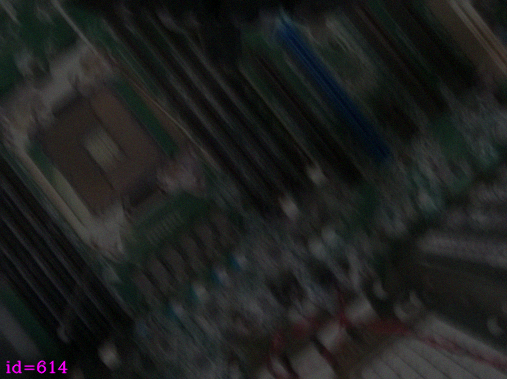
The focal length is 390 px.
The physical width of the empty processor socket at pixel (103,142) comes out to 1.9 in.
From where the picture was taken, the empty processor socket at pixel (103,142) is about 8.4 in away.
